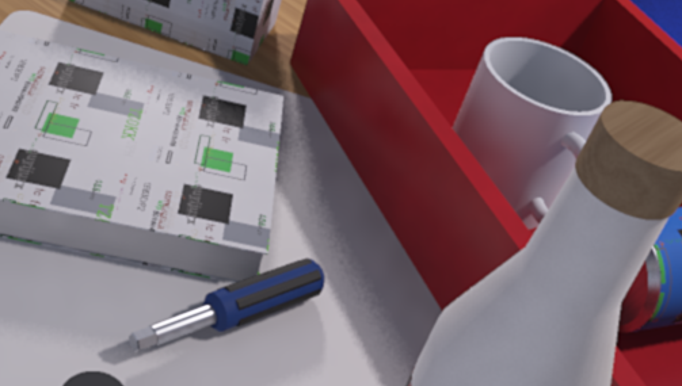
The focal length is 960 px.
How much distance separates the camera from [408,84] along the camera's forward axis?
1.803ft

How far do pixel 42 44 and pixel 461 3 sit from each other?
292mm

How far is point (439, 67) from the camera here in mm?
720

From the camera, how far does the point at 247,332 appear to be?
18.65 inches

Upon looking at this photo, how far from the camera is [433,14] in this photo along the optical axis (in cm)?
68.2

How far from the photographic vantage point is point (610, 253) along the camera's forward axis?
26.0 cm

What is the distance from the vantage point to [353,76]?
0.596 metres

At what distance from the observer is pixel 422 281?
1.765 feet

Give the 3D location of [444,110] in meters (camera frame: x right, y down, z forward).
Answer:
(0.073, -0.059, 0.679)

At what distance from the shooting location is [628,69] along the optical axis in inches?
28.53

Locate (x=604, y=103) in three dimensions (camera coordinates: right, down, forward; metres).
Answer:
(0.154, -0.052, 0.559)

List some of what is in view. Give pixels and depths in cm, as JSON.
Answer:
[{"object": "screwdriver", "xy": [239, 304], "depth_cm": 46.0}]
